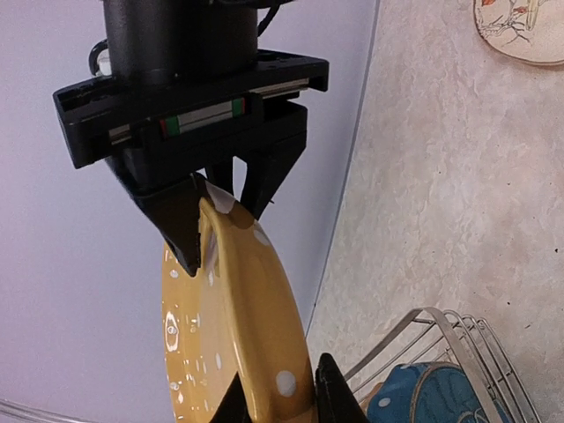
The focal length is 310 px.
Operator: Report the depth value at the blue plate at (423,397). (in inches)
Robot: The camera is 6.2 inches from the blue plate at (423,397).
Operator: What's the length of the vector from the blue plate at (423,397) to the yellow plate at (238,335) (inches)?
Robot: Straight line: 6.1 inches.
Operator: Camera distance of the yellow plate at (238,335) (inches)?
Robot: Depth: 2.8 inches.
Operator: Given point (257,345) and point (167,270), return the one farther from the camera.
Robot: Probably point (167,270).
Operator: Compute the depth of point (270,181) in camera coordinates. (in inches)
Robot: About 5.4 inches.
Operator: What's the range from the camera to point (506,112) (inches)?
Robot: I'd estimate 10.5 inches.
Operator: Which one is closer to the lens, point (51,39) or point (103,114), in this image?
Robot: Point (103,114), by the look of it.
Operator: What's the depth to point (29,348) (inches)?
Robot: 18.3 inches from the camera.
